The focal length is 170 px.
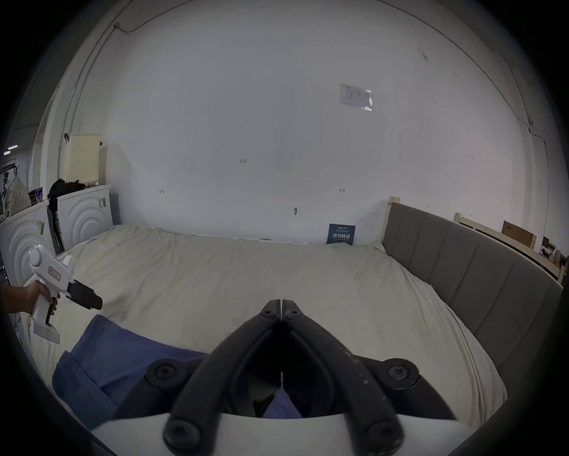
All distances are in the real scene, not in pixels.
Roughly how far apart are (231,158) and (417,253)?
3.638 feet

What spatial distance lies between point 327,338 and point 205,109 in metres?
1.242

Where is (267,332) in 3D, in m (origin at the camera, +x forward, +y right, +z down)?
(0.073, -0.009, 0.052)

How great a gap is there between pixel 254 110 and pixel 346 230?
3.081 feet

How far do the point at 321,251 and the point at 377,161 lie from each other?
0.666m

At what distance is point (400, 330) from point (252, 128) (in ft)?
3.768

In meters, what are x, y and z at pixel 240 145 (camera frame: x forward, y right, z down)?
(0.906, -0.263, -0.494)

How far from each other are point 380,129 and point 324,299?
3.418 feet

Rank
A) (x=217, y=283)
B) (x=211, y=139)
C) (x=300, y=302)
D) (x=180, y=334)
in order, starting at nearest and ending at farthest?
(x=180, y=334)
(x=300, y=302)
(x=217, y=283)
(x=211, y=139)

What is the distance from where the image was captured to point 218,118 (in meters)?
0.854

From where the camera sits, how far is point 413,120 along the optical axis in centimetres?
79.2

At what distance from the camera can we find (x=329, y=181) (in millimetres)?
956

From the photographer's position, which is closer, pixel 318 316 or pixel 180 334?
pixel 180 334

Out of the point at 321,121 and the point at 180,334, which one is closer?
the point at 180,334

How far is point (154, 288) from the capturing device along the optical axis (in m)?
0.431

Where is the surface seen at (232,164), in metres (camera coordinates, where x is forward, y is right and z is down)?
(0.939, -0.316, -0.389)

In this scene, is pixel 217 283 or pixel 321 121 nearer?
pixel 217 283

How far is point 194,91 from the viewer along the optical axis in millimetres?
783

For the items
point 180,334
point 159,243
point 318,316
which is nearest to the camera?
point 180,334

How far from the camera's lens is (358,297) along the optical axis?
50.1 cm

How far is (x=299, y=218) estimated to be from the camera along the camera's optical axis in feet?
3.353

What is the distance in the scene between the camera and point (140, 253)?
2.024 feet

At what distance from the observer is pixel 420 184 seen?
0.919 meters
